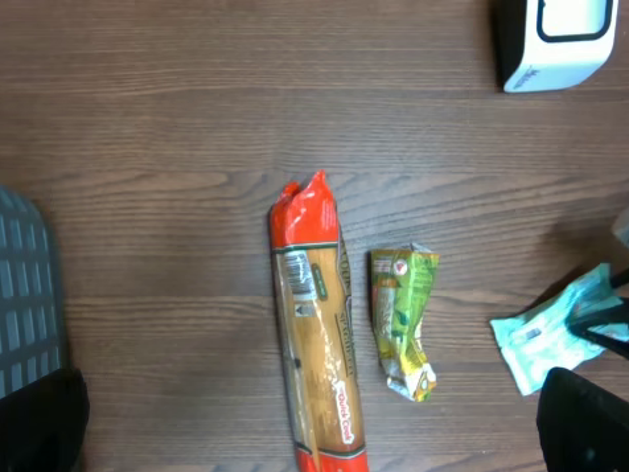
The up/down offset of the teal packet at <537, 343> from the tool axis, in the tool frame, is 8.1 in down.
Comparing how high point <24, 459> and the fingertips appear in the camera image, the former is lower.
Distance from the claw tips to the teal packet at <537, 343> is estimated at 15.9 in.
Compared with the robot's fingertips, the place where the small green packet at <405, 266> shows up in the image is higher.
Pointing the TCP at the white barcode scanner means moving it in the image up.
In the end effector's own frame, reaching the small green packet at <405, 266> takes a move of 3.4 in to the right, 4.5 in down and 10.2 in forward.
